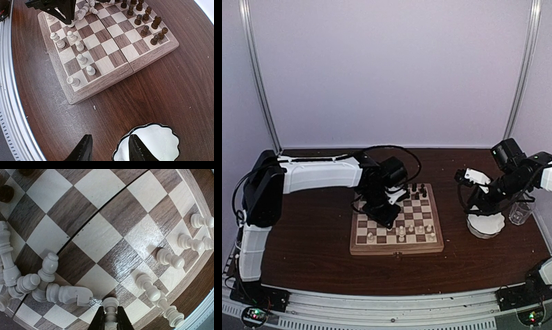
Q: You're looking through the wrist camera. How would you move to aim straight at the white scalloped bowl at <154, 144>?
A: right: 9.0 centimeters, down: 11.0 centimeters
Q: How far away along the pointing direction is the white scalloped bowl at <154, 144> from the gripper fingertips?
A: 6.2 centimeters
